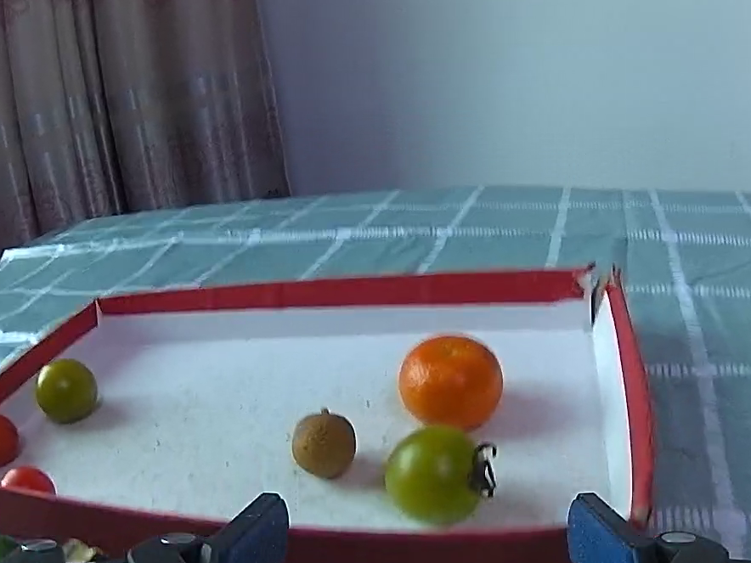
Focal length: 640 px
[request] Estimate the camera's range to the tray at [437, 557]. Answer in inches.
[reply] about 6.9 inches
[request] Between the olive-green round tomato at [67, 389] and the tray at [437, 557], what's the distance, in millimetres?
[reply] about 225 millimetres
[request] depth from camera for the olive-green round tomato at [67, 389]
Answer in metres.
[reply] about 0.291 metres
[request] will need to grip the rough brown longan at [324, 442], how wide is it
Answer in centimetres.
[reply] about 2.6 centimetres
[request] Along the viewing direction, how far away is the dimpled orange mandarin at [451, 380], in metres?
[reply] about 0.256 metres
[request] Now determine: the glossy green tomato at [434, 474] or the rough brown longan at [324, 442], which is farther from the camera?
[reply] the rough brown longan
